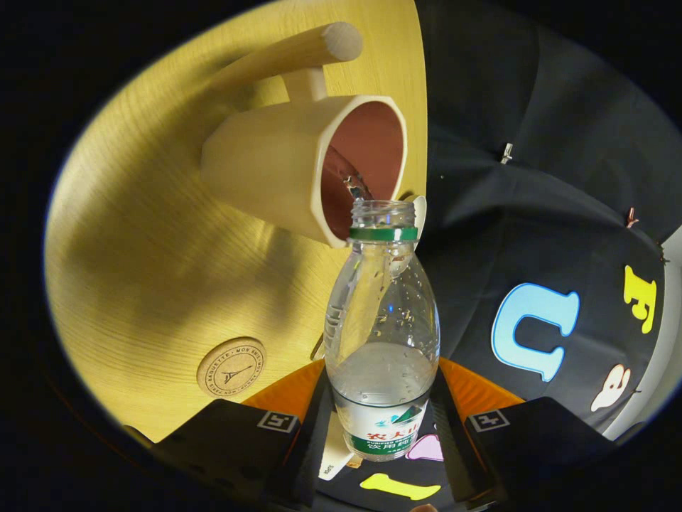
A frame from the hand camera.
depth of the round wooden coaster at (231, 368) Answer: about 27.3 centimeters
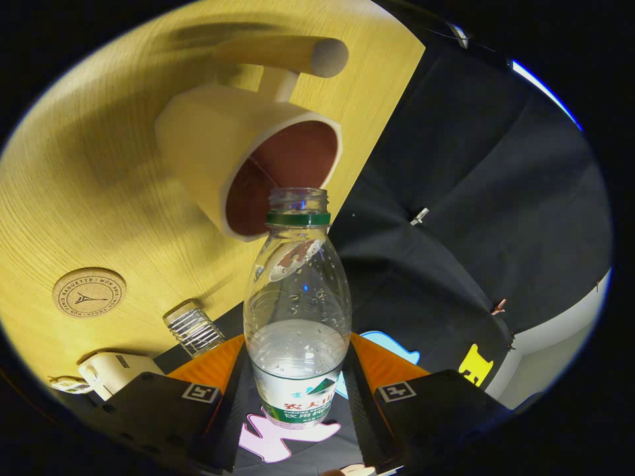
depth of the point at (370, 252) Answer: about 83.0 centimeters
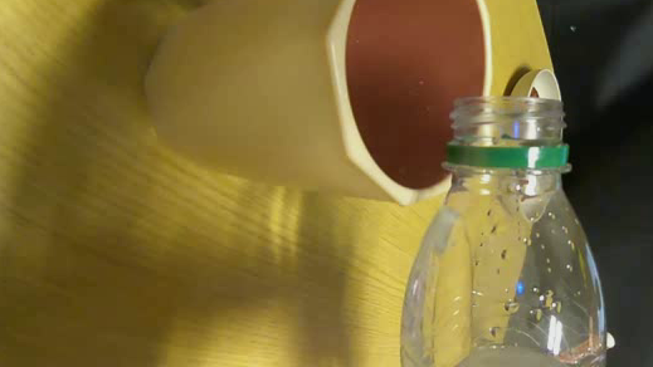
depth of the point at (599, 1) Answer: about 68.8 centimeters
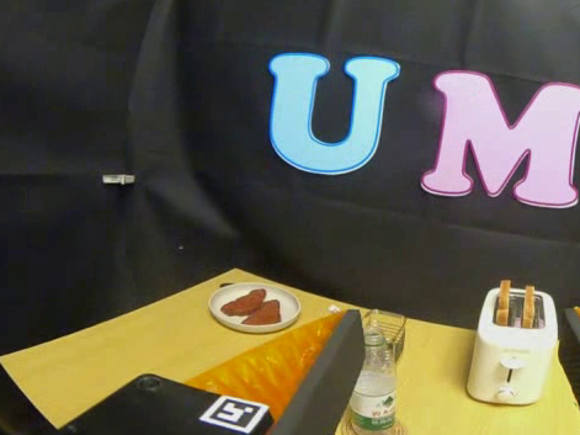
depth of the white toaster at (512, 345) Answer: about 48.0 centimeters
